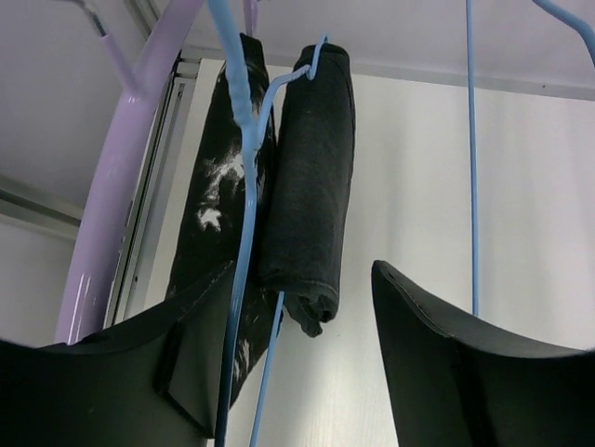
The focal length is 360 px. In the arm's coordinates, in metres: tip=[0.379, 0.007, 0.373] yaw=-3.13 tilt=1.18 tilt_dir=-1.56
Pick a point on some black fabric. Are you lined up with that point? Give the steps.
Black fabric: pixel (302, 241)
Spot straight below the gripper: (306, 296)
Gap right in the image: about -0.003 m
Gap up in the image: about 0.033 m
Image right, in the arm's axes = (cos(yaw), sin(yaw)) = (cos(-3.13), sin(-3.13)) = (-1.000, -0.012)
Image up, in the arm's axes = (-sin(yaw), cos(yaw)) = (0.012, -1.000)
Move = gap right * image right + gap up * image up = -0.003 * (-1.000, -0.012) + 0.033 * (0.012, -1.000) = (0.003, -0.033) m
New position = tip + move = (0.379, 0.007) + (0.003, -0.033) = (0.382, -0.026) m
Length of the move = sqrt(0.003^2 + (-0.033)^2) = 0.033 m
Lined up (within 0.02 m)? 0.033 >= 0.02, so no
